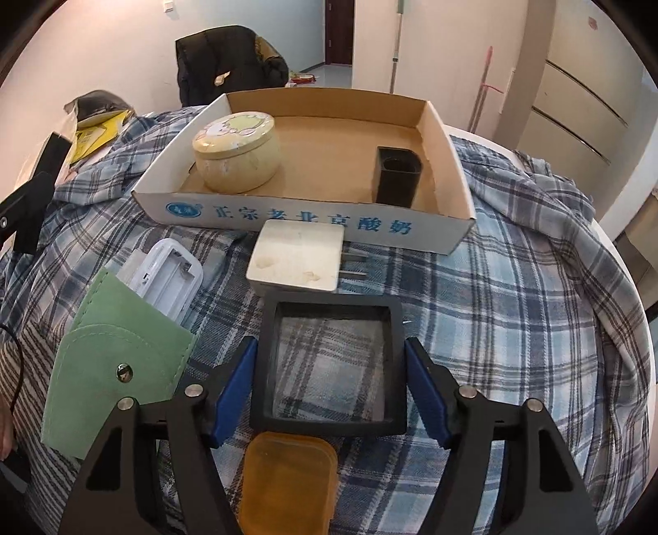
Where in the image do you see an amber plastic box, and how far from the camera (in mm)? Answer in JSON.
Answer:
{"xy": [288, 481], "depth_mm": 89}

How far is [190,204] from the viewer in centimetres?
14.6

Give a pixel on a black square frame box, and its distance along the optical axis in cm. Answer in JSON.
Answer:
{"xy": [329, 362], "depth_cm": 12.5}

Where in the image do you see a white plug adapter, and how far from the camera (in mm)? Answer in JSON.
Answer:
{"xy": [296, 255], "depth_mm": 135}

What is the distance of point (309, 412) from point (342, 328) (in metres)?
0.049

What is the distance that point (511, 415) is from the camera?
0.058 m

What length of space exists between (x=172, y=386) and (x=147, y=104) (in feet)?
6.372

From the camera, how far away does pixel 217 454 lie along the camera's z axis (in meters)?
0.095

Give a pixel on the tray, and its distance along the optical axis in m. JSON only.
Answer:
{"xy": [313, 216], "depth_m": 0.144}

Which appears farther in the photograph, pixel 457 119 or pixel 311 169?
pixel 457 119

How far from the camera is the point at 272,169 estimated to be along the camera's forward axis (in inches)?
7.47

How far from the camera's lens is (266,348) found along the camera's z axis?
0.111m

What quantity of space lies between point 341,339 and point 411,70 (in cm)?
155.9

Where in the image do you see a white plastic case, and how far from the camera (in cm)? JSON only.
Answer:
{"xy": [164, 271], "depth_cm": 12.3}

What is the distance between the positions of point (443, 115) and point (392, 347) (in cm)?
160.0

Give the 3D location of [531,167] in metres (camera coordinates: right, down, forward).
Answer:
(0.273, -0.144, 0.232)

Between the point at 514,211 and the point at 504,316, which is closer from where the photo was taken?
the point at 504,316

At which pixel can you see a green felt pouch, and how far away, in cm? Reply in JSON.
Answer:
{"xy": [119, 362], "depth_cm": 8.2}

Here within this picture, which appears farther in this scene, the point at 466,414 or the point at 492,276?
the point at 492,276

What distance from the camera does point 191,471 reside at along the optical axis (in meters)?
0.041

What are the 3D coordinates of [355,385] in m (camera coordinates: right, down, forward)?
(0.014, 0.056, 0.118)

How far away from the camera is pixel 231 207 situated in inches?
5.68

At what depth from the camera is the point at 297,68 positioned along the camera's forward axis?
8.351ft
